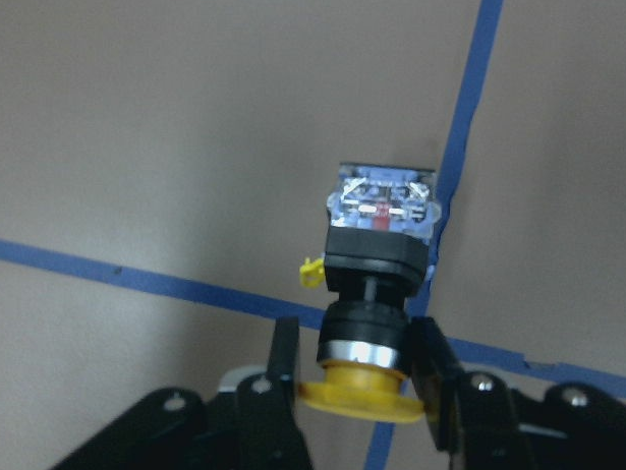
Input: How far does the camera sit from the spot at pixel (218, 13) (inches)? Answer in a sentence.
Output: From the lens, the spot at pixel (218, 13) is about 9.3 in away.
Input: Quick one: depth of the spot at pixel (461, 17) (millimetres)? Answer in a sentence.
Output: The distance between the lens and the spot at pixel (461, 17) is 225 mm.
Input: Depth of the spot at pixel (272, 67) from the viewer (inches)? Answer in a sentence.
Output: The camera is separated from the spot at pixel (272, 67) by 9.1 in.
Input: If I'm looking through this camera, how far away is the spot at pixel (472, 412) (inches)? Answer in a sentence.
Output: The distance between the lens and the spot at pixel (472, 412) is 3.9 in.
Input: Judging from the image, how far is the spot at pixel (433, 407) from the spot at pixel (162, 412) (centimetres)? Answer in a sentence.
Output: The direct distance between the spot at pixel (433, 407) and the spot at pixel (162, 412) works out to 6.8 cm.
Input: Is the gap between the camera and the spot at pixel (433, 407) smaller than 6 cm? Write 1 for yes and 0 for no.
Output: 0
